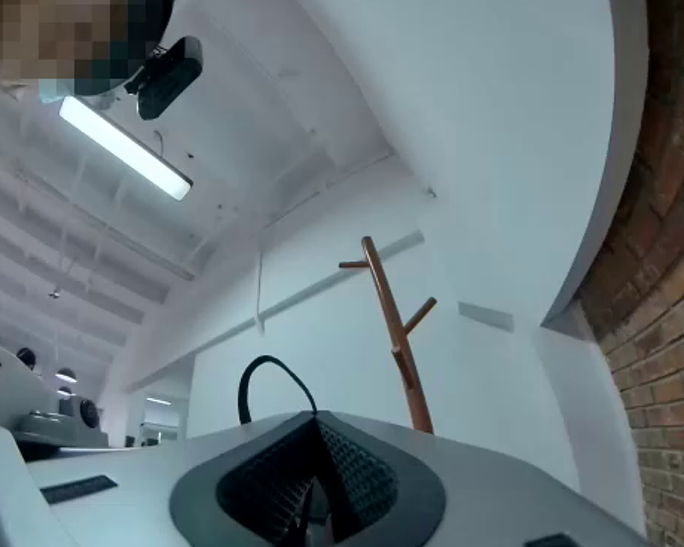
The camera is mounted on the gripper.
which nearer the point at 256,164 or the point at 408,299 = point at 408,299
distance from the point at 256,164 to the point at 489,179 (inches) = 70.5
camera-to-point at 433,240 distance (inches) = 41.2
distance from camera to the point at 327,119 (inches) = 61.4
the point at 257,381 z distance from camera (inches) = 47.9
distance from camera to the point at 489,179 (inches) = 22.7
